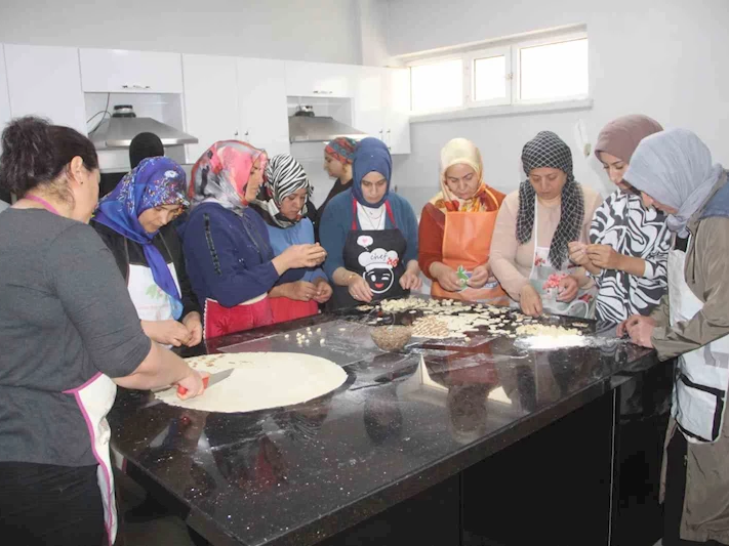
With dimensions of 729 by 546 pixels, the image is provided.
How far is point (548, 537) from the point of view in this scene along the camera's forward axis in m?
1.84

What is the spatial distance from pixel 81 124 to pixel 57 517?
300 centimetres

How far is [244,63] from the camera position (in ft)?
14.0

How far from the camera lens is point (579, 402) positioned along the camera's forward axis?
1.47 m

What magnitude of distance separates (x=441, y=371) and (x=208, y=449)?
0.65m

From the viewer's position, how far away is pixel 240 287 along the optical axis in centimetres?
213

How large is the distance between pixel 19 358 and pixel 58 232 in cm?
24

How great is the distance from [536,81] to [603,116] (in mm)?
743

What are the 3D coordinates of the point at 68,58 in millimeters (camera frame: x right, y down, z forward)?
(-1681, -1215, 3565)

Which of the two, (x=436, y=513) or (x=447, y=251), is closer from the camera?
(x=436, y=513)

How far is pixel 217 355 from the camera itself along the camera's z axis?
73.1 inches

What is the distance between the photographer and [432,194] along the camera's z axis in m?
5.28

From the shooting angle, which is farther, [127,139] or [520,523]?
[127,139]

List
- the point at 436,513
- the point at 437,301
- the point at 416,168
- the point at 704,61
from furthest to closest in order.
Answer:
the point at 416,168, the point at 704,61, the point at 437,301, the point at 436,513

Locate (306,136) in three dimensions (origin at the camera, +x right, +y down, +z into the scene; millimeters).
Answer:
(-413, -965, 4455)

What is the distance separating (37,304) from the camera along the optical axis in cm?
110

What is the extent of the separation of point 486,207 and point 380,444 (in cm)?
170

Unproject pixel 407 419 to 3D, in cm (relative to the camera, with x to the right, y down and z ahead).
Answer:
(9, 31, 133)

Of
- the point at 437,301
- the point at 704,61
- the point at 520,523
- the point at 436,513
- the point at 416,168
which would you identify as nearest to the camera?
the point at 436,513

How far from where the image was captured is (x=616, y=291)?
85.9 inches

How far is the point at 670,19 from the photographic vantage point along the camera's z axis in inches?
143

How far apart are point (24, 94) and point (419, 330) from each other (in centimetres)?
278

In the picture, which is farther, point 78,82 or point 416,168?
point 416,168
